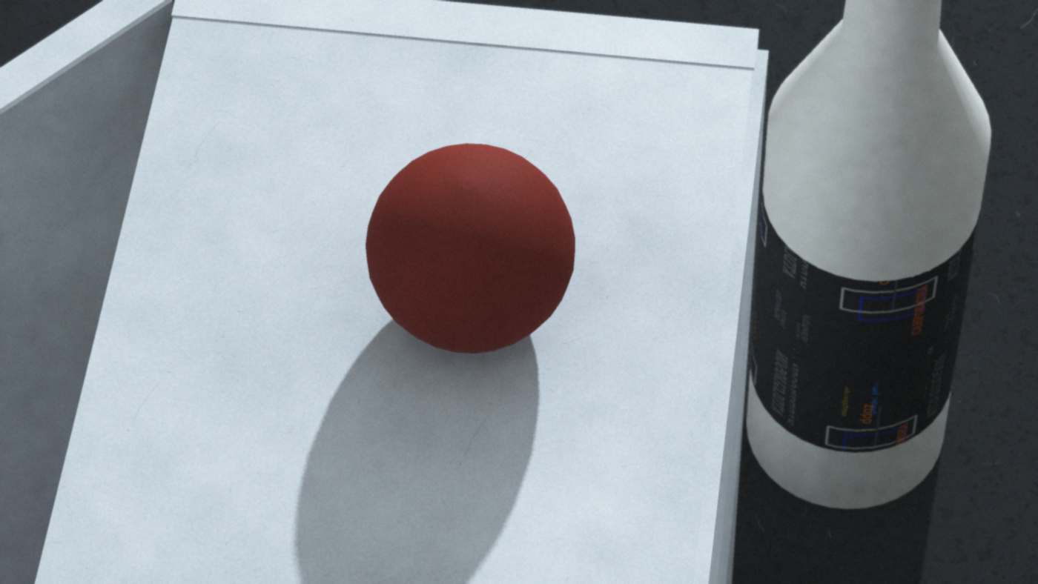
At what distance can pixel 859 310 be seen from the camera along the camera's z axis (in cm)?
117.2

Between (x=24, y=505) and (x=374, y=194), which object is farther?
(x=24, y=505)

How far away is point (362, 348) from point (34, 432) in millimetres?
210

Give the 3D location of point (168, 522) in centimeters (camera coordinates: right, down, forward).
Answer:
(-9.3, 6.1, 89.7)

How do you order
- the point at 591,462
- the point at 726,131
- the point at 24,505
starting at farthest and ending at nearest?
the point at 24,505
the point at 726,131
the point at 591,462

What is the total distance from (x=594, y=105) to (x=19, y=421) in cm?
23.7

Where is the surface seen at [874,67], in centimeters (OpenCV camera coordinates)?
(11.6, -7.3, 109.9)

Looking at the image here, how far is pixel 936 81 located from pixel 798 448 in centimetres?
20.0

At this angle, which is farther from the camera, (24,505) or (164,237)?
(24,505)

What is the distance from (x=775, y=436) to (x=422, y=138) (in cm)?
33.4

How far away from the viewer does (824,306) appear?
117.7cm

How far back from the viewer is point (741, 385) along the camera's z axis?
105.9 centimetres

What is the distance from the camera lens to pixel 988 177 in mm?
1369

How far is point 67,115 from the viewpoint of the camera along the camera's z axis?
1.002 metres

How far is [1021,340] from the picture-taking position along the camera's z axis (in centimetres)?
132.3

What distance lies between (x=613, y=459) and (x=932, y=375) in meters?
0.340

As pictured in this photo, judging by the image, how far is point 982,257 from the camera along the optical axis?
1.346m

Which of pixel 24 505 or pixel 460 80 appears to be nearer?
pixel 460 80

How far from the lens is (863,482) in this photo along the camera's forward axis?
4.149 ft

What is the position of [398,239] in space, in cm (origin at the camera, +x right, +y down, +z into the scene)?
(-3.2, -1.4, 89.1)

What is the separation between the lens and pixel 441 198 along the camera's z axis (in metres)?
0.888

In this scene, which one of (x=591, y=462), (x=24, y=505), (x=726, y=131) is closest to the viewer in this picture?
(x=591, y=462)

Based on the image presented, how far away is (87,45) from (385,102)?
0.091 metres
